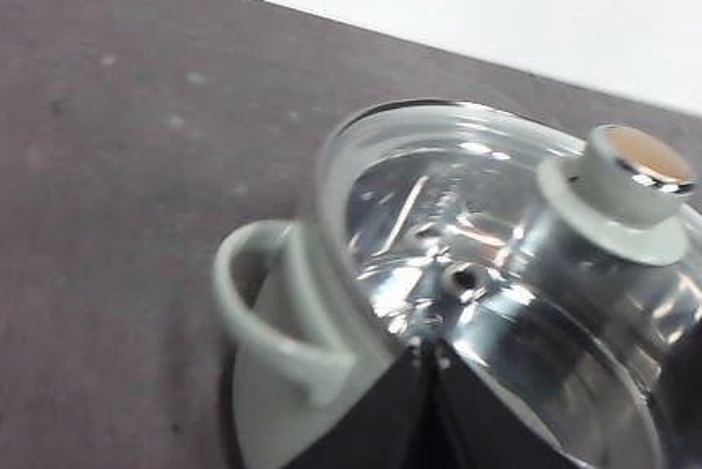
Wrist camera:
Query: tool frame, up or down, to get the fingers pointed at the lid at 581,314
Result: Down.
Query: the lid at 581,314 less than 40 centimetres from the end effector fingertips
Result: Yes.
